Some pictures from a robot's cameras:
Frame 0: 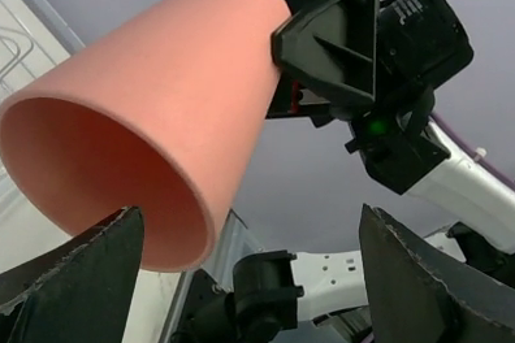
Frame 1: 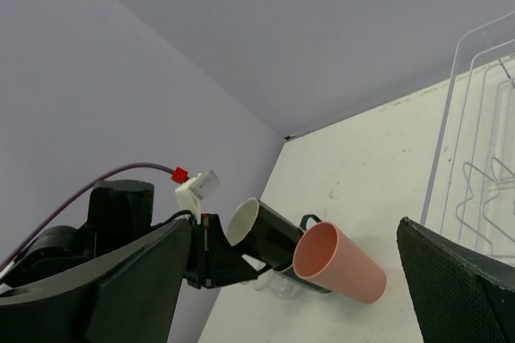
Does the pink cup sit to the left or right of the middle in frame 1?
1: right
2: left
1
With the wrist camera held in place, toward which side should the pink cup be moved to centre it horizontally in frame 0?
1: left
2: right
2
